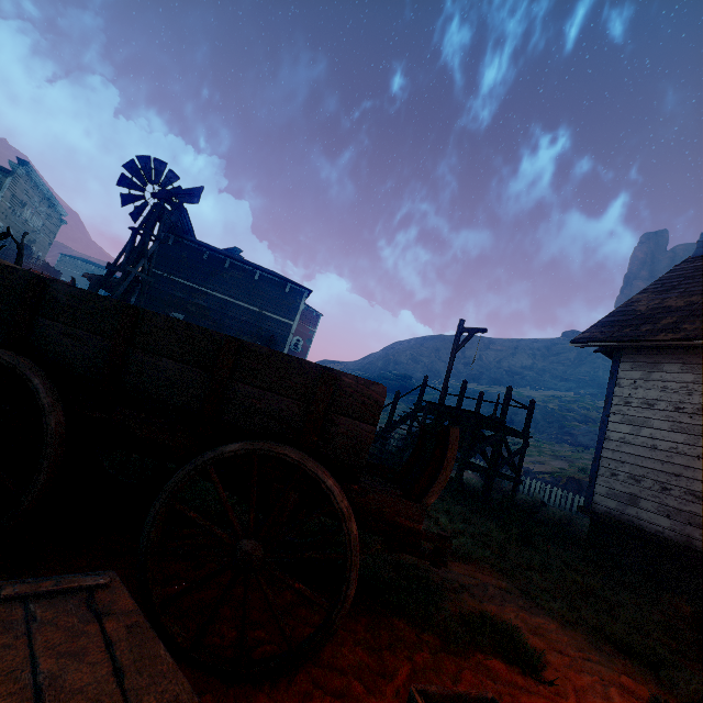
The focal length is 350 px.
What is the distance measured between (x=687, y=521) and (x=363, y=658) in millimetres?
7866

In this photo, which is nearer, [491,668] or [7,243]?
[491,668]

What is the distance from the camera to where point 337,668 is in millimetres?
2061

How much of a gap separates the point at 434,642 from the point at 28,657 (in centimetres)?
254

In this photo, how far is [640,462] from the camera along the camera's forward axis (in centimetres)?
761

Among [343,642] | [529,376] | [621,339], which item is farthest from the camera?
[529,376]

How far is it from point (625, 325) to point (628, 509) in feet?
14.5

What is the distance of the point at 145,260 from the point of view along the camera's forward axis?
1302cm

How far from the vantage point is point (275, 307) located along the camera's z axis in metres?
19.6

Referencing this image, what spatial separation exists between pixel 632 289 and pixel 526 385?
40.2 meters

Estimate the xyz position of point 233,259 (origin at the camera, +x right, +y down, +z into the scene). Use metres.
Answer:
(-6.34, -4.93, 18.88)

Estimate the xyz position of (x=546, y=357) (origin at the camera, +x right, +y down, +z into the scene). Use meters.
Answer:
(38.86, 1.20, 70.06)

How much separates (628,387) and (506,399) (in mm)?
3066

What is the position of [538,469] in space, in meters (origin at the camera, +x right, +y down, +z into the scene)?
(13.02, 8.21, 24.44)

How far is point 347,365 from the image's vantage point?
78.9 meters

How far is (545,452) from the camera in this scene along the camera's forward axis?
98.9 feet

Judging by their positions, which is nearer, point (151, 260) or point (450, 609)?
point (450, 609)

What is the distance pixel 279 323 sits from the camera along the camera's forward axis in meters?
19.6

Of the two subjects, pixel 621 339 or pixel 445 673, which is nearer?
pixel 445 673

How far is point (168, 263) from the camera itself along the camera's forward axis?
18.1 metres

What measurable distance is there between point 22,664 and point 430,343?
263 ft

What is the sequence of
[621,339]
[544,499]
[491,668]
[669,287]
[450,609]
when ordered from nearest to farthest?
1. [491,668]
2. [450,609]
3. [621,339]
4. [669,287]
5. [544,499]

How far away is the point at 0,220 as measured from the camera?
98.7 ft
